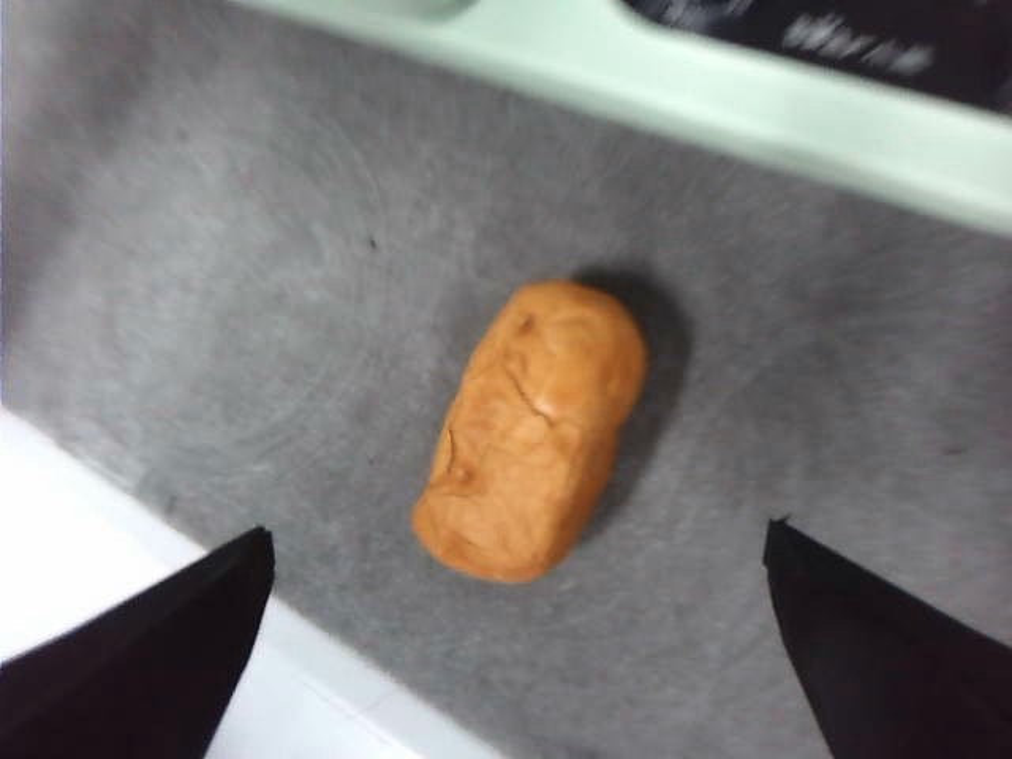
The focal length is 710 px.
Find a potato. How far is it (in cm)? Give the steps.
Location: (533, 432)
Opposite edges: (479, 577), (587, 286)
Size in pixels = √((587 − 479)² + (577 − 286)²) = 310 px
True size ≈ 9.0 cm
Depth = focal length × true size ÷ size in pixels = 710 × 9.0 ÷ 310 = 20.6 cm
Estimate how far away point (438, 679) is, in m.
0.253
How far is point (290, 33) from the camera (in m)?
0.286
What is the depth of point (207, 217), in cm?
29.9
